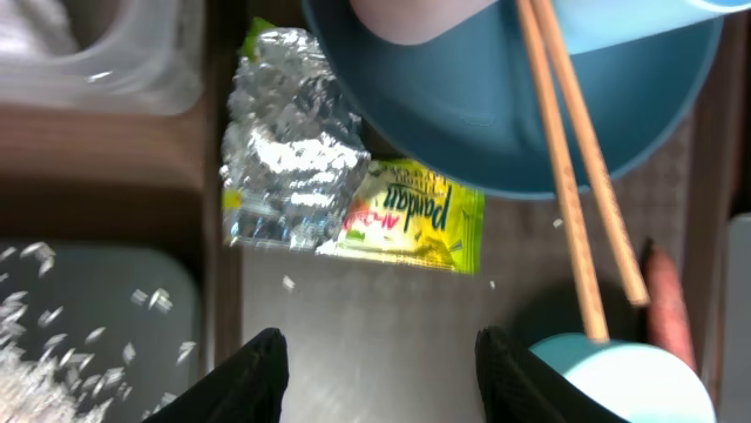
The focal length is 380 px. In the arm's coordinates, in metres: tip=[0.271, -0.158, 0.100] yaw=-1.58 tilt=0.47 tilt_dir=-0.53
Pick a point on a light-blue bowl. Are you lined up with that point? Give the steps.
Light-blue bowl: at (441, 93)
Going straight down, the gripper lands at: (326, 268)
Offset right in the picture ≈ 0.059 m
Offset up in the picture ≈ 0.091 m
Picture right, in the arm's axes = (cos(yaw), sin(yaw)) = (cos(-1.58), sin(-1.58)) = (-0.009, -1.000)
Picture up, in the arm's axes = (-sin(yaw), cos(yaw)) = (1.000, -0.009)
Move = offset right * picture right + offset up * picture up = 0.059 * (-0.009, -1.000) + 0.091 * (1.000, -0.009) = (0.090, -0.060) m
Goal = tip + move = (0.271, -0.158) + (0.090, -0.060) = (0.361, -0.218) m
Length of the move = sqrt(0.090^2 + (-0.060)^2) = 0.108 m
Lined up (within 0.02 m)? 0.108 >= 0.02, so no
